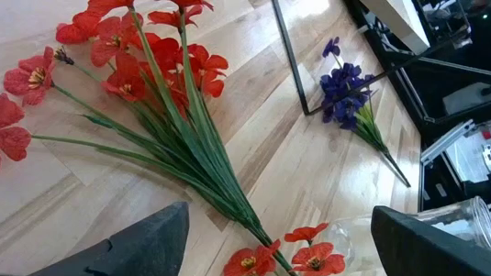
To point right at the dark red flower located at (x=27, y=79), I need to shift 137 millimetres left and 46 millimetres up.
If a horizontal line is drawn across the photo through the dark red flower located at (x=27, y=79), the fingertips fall below it.
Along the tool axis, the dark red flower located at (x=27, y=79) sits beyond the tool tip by 72 millimetres.
